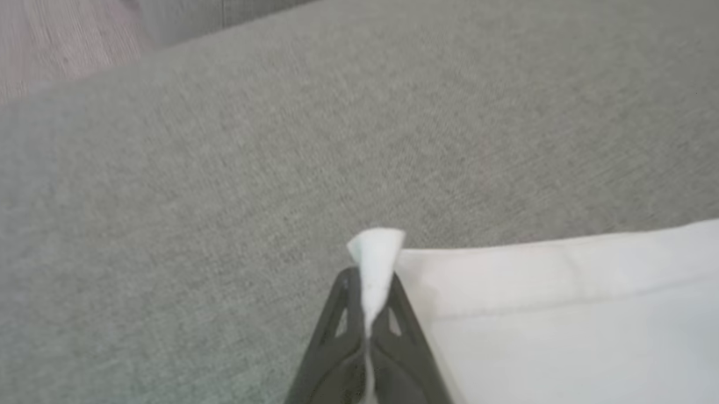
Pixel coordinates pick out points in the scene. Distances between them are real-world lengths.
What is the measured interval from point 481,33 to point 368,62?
0.048m

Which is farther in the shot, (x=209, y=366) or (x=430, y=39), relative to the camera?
(x=430, y=39)

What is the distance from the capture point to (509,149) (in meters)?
0.143

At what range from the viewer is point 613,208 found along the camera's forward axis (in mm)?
131

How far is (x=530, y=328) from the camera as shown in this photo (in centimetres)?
10.8

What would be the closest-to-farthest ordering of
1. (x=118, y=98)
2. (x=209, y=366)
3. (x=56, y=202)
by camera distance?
(x=209, y=366)
(x=56, y=202)
(x=118, y=98)

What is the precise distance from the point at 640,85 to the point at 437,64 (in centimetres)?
7.5

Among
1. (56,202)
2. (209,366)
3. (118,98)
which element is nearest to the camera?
(209,366)

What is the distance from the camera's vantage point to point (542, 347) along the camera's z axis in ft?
0.344

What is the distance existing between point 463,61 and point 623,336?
0.360ft

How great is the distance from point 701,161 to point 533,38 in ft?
0.247

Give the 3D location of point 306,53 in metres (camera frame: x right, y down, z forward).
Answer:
(-0.020, -0.058, 0.173)

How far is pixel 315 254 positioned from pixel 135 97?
0.096 metres

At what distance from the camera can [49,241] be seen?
12.7 centimetres

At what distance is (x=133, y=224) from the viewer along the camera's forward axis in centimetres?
12.9

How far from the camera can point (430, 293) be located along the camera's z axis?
111 millimetres

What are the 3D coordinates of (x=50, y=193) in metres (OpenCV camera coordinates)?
(-0.098, -0.003, 0.137)

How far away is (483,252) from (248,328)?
69 mm

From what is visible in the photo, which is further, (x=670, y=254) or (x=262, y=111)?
(x=262, y=111)

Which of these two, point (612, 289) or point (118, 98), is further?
point (118, 98)

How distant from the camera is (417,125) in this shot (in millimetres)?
148

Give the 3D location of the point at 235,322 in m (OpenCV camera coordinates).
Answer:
(-0.033, 0.032, 0.113)

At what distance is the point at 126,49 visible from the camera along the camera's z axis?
0.671m
